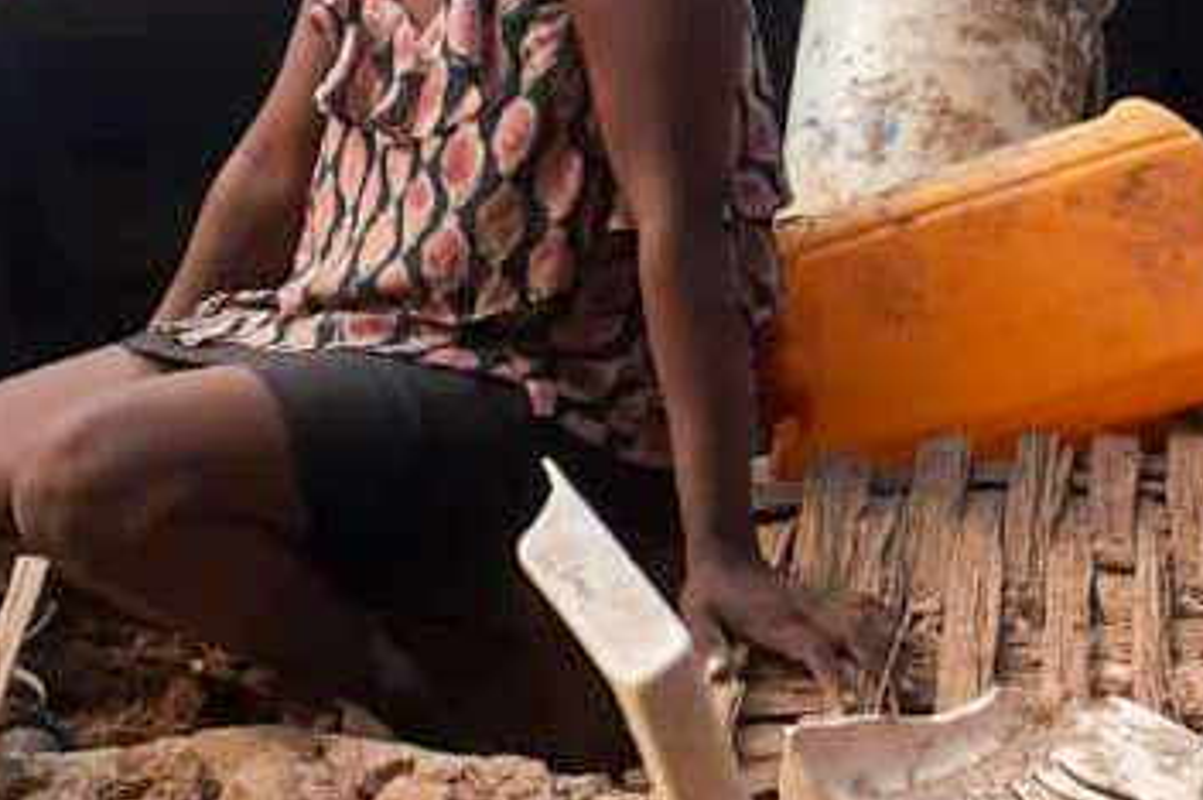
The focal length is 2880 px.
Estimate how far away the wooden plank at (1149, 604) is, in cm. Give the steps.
Endpoints: (1150, 522), (1149, 707)
Physical size ~ 17.6 cm
Size in the image = sqrt((1150 - 1149)**2 + (707 - 522)**2) = 185 px
Depth = focal length * physical size / size in the image = 2880 * 17.6 / 185 = 274.0 cm
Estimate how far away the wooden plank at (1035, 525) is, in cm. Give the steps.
Endpoints: (1043, 437), (1033, 594)
Physical size ~ 16.1 cm
Size in the image = sqrt((1043 - 1033)**2 + (594 - 437)**2) = 157 px
Depth = focal length * physical size / size in the image = 2880 * 16.1 / 157 = 295.3 cm
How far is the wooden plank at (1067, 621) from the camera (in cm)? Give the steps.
Endpoints: (1067, 525), (1067, 698)
Physical size ~ 16.6 cm
Size in the image = 698 - 525 = 173 px
Depth = focal length * physical size / size in the image = 2880 * 16.6 / 173 = 276.3 cm
